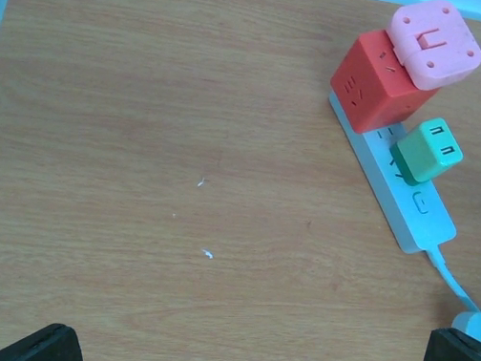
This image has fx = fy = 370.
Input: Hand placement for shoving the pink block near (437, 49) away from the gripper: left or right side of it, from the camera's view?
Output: left
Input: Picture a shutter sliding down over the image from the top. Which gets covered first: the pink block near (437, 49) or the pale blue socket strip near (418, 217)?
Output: the pink block
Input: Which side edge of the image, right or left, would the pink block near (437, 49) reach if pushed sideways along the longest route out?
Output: left
